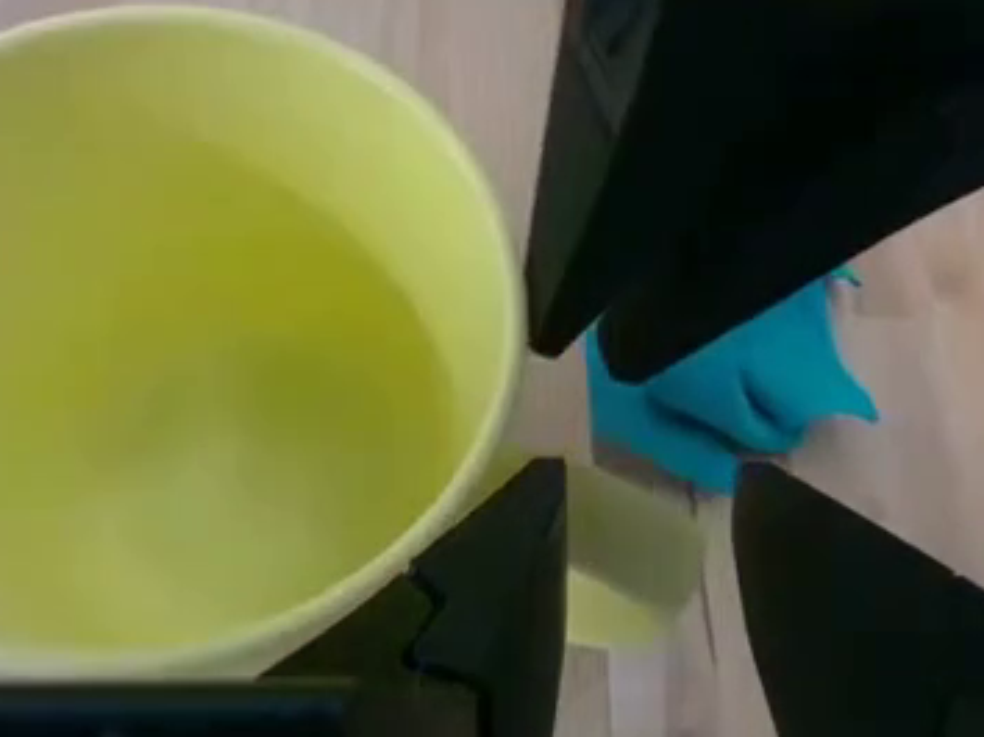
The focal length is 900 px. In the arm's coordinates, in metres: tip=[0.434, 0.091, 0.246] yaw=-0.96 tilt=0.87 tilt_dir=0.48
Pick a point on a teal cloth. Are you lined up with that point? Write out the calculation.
Teal cloth: pixel (740, 399)
Going straight down, the gripper lands at: (504, 720)
Error right in the picture ~ 0.083 m
Error up in the picture ~ 0.109 m
Picture right, in the arm's axes = (cos(yaw), sin(yaw)) = (cos(-0.96), sin(-0.96)) = (0.574, -0.819)
Picture up, in the arm's axes = (-sin(yaw), cos(yaw)) = (0.819, 0.574)
Move = error right * picture right + error up * picture up = 0.083 * (0.574, -0.819) + 0.109 * (0.819, 0.574) = (0.137, -0.005) m
Goal = tip + move = (0.434, 0.091) + (0.137, -0.005) = (0.571, 0.086) m
Length of the move = sqrt(0.137**2 + (-0.005)**2) = 0.137 m
Lined up (within 0.02 m)? 0.137 >= 0.02, so no
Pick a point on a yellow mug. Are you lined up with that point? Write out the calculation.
Yellow mug: pixel (123, 335)
Going straight down, the gripper lands at: (504, 720)
Error right in the picture ~ -0.075 m
Error up in the picture ~ 0.031 m
Picture right, in the arm's axes = (cos(yaw), sin(yaw)) = (cos(-0.96), sin(-0.96)) = (0.574, -0.819)
Picture up, in the arm's axes = (-sin(yaw), cos(yaw)) = (0.819, 0.574)
Move = error right * picture right + error up * picture up = -0.075 * (0.574, -0.819) + 0.031 * (0.819, 0.574) = (-0.018, 0.079) m
Goal = tip + move = (0.434, 0.091) + (-0.018, 0.079) = (0.416, 0.170) m
Length of the move = sqrt((-0.018)**2 + 0.079**2) = 0.081 m
Lined up (within 0.02 m)? 0.081 >= 0.02, so no
